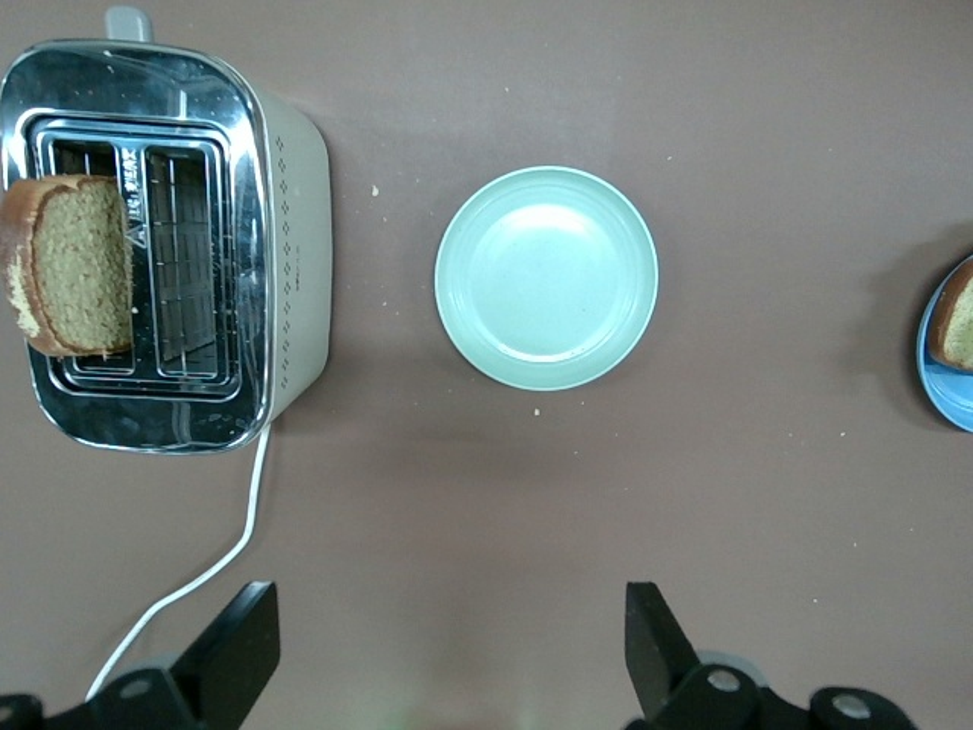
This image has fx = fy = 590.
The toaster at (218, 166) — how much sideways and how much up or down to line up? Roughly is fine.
The lateral and vertical move bringing the gripper in line with the toaster is 15 centimetres to the left and 17 centimetres up.

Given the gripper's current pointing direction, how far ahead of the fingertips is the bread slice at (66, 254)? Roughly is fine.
Projected onto the approach axis, the distance from the fingertips to the bread slice at (66, 254) comes to 17 centimetres.

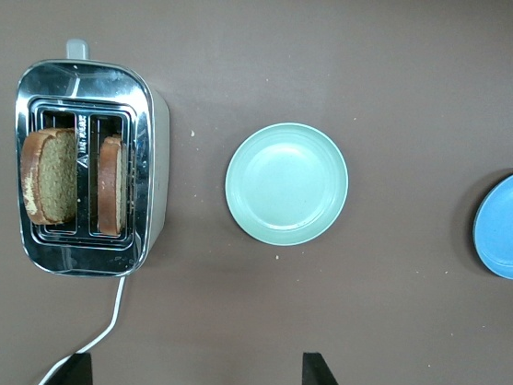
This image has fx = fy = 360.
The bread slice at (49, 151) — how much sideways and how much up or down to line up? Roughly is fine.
The lateral and vertical move bringing the gripper in line with the bread slice at (49, 151) is 17 centimetres to the left and 12 centimetres up.

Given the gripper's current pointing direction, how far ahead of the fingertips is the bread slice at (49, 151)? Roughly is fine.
Projected onto the approach axis, the distance from the fingertips to the bread slice at (49, 151) comes to 22 centimetres.

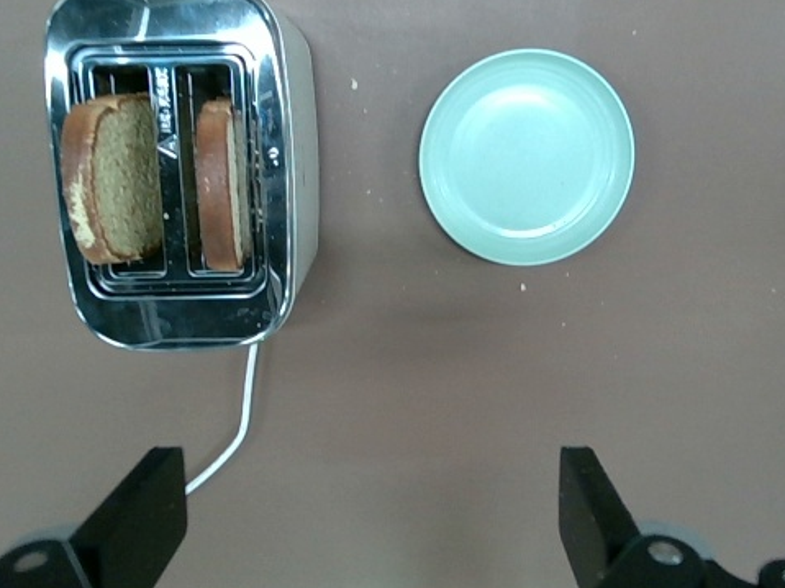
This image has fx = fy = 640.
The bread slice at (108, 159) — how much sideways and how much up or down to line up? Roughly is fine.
The lateral and vertical move bringing the gripper in line with the bread slice at (108, 159) is 17 centimetres to the left and 8 centimetres up.

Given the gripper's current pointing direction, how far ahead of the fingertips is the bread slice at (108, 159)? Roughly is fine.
Projected onto the approach axis, the distance from the fingertips to the bread slice at (108, 159) comes to 22 centimetres.

